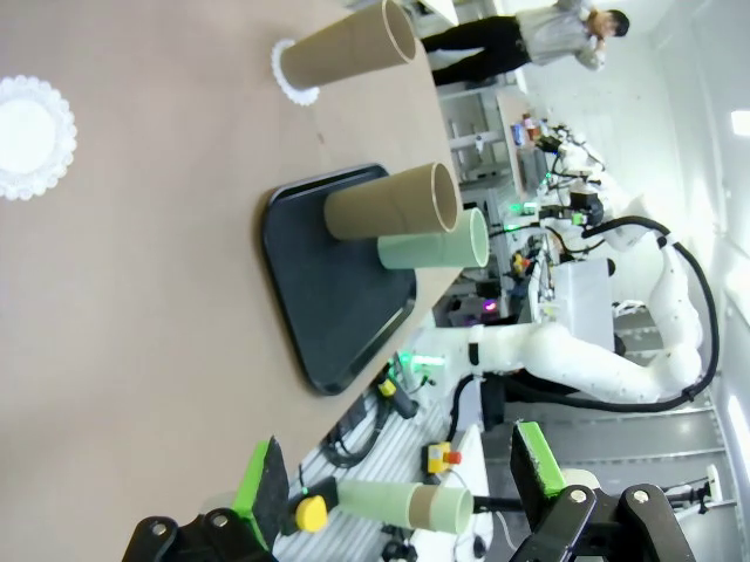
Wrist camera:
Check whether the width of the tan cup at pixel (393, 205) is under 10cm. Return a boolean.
true
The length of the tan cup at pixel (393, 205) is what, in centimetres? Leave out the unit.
17.2
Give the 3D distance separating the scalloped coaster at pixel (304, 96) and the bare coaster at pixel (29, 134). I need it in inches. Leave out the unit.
14.6
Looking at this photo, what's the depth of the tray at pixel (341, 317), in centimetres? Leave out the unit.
57.2
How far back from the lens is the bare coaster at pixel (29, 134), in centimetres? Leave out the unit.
22.8
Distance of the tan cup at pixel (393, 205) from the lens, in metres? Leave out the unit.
0.492
